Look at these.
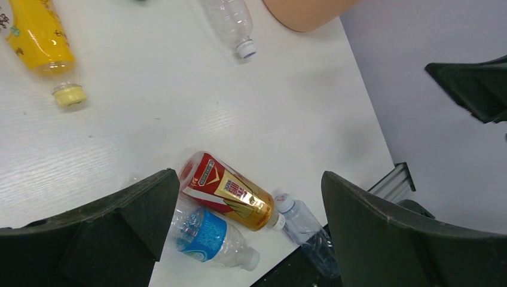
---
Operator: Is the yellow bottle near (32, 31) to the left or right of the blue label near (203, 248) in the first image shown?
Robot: left
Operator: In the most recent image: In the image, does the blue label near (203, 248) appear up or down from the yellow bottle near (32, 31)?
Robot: down
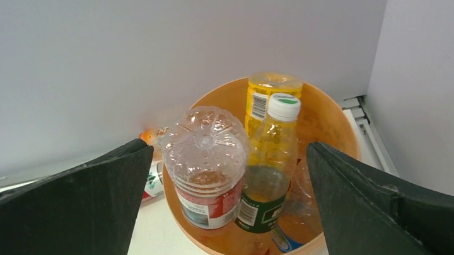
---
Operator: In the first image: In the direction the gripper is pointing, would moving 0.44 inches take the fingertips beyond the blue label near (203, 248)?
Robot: nope
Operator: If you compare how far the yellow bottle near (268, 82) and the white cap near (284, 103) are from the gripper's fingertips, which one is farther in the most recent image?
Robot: the yellow bottle
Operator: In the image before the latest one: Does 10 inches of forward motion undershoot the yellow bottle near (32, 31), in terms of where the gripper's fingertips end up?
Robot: nope
